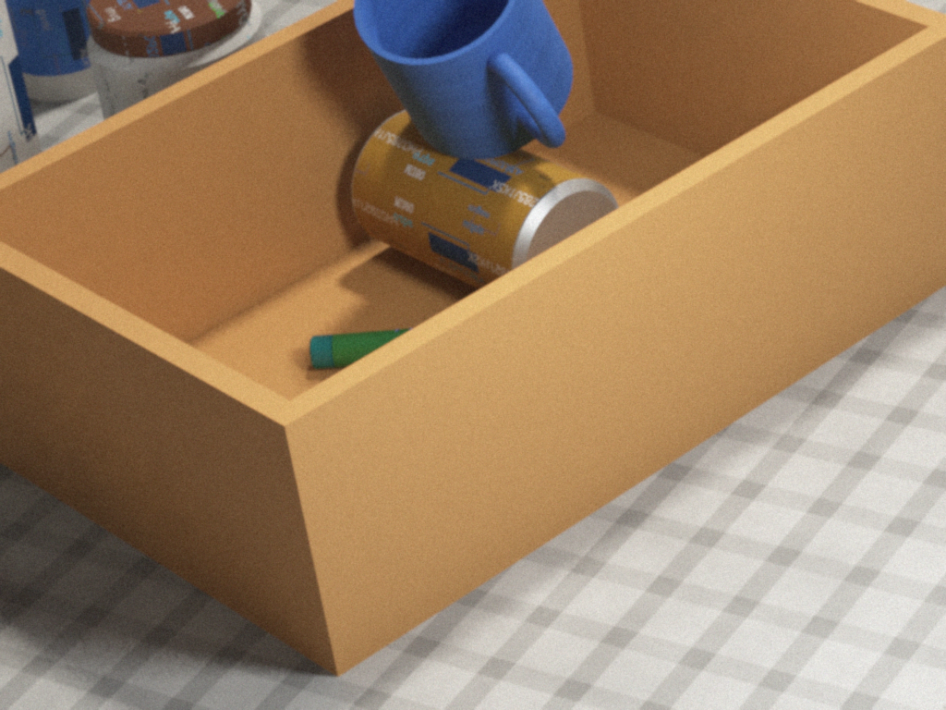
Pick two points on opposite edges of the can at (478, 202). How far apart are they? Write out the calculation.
Actual size: about 5.9 cm
Opposite edges: (449, 273), (499, 156)
Apparent size = sqrt((499 - 449)^2 + (273 - 156)^2) = 127 px
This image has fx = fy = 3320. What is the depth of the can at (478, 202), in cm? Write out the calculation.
Depth = focal length * actual size / apparent size = 3320 * 5.9 / 127 = 154.2 cm
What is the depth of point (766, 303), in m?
1.402
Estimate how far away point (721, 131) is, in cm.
158.2
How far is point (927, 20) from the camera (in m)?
1.436
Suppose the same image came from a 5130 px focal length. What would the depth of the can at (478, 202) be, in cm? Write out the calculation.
Depth = focal length * actual size / apparent size = 5130 * 5.9 / 127 = 238.3 cm
